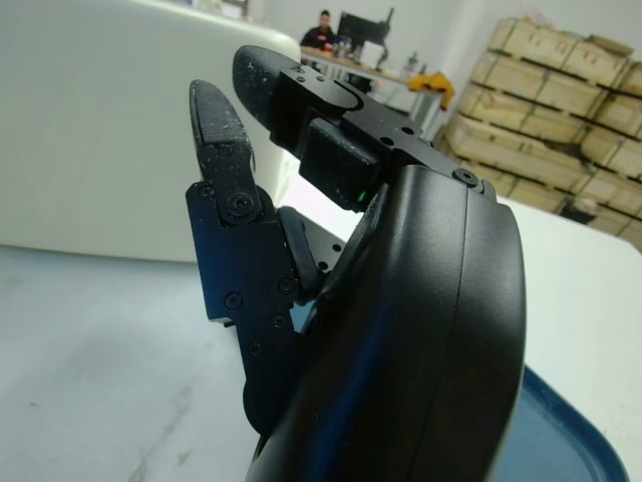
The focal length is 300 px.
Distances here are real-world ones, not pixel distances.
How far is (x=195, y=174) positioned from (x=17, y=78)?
0.325ft

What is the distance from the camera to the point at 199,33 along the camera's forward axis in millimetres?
152

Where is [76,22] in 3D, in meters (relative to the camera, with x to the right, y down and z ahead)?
(-0.114, -0.104, 0.143)

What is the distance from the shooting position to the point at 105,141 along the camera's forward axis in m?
0.179

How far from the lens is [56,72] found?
0.154m

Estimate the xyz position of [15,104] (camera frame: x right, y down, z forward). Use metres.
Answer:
(-0.160, -0.071, 0.158)

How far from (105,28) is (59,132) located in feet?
0.216

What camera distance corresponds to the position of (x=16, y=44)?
142mm

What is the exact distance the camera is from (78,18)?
142 millimetres

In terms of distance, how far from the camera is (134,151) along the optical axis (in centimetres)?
18.4

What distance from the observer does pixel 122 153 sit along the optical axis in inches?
7.25

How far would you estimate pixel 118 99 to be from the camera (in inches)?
6.55

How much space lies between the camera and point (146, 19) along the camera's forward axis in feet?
0.480

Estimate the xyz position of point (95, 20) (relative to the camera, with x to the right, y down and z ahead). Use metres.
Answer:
(-0.105, -0.105, 0.144)

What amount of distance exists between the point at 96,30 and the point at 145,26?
0.024 meters
